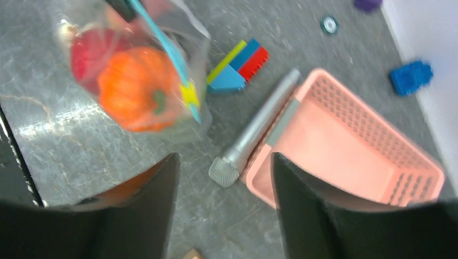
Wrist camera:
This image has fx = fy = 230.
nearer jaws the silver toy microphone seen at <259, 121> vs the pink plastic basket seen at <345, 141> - The silver toy microphone
